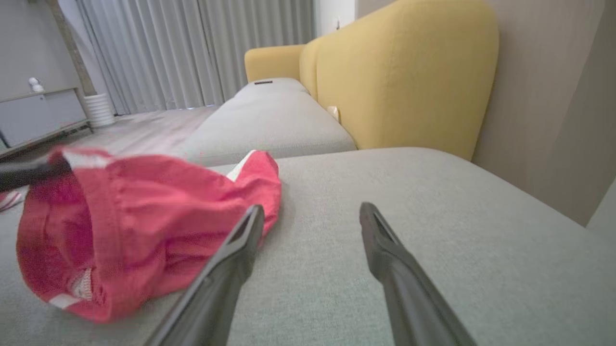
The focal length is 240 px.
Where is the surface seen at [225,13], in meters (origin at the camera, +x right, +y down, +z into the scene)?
(-1.116, -2.432, 3.145)

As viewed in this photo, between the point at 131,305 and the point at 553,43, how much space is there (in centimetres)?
80.0

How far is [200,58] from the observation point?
3363 mm

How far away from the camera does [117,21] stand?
3036 millimetres

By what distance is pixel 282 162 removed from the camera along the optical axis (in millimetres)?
461

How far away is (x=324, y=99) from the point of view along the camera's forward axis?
4.513ft

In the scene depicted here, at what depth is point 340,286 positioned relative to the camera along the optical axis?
0.691 feet

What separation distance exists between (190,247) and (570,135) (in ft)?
2.360

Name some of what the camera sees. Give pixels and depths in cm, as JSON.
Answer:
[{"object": "garment", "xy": [144, 226], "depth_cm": 19.0}, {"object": "yellow backrest", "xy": [404, 72], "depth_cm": 55.1}]

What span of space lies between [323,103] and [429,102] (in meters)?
0.914

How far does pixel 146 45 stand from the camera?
3.221 metres

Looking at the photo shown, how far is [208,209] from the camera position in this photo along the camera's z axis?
223 mm

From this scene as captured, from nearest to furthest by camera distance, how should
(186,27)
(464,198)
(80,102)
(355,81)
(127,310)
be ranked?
1. (127,310)
2. (464,198)
3. (355,81)
4. (80,102)
5. (186,27)

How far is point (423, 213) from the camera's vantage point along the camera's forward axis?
0.291 meters

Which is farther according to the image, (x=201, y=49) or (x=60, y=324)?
(x=201, y=49)

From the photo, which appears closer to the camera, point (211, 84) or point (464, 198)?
point (464, 198)

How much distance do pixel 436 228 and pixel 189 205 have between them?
26.0 cm

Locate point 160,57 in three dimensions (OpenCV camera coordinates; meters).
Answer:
(-2.120, -1.928, 3.311)
